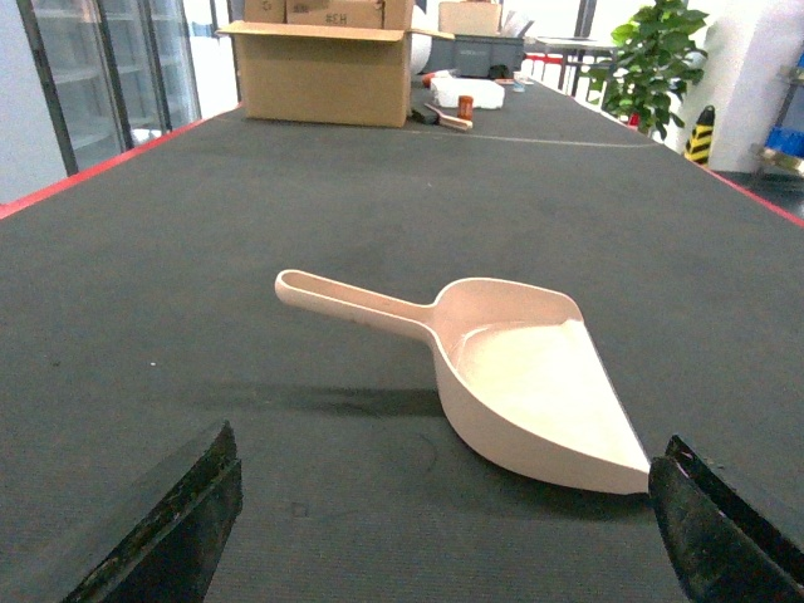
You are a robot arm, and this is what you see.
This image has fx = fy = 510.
The true length of the handle located at (317, 294), not its pixel size, is 13 cm.
